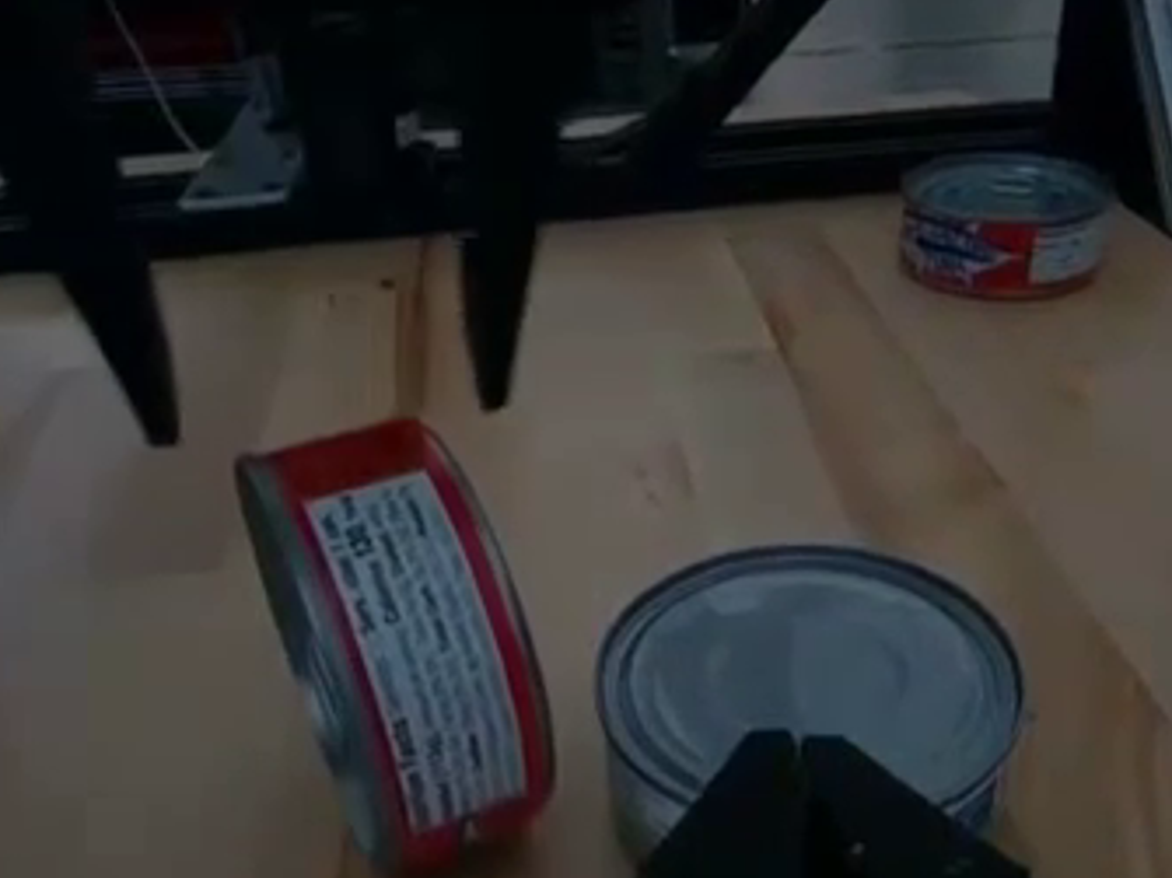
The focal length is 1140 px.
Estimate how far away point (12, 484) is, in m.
0.369
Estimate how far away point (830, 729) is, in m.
0.220
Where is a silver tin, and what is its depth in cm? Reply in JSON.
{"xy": [806, 676], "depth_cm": 23.3}
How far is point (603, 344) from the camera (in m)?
0.439
